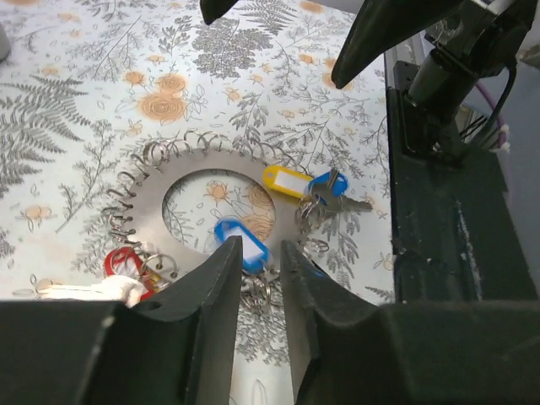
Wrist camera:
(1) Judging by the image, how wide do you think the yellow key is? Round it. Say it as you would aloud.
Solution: two centimetres
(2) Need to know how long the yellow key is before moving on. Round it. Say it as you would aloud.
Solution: four centimetres
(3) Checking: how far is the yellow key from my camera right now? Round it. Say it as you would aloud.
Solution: twenty-eight centimetres
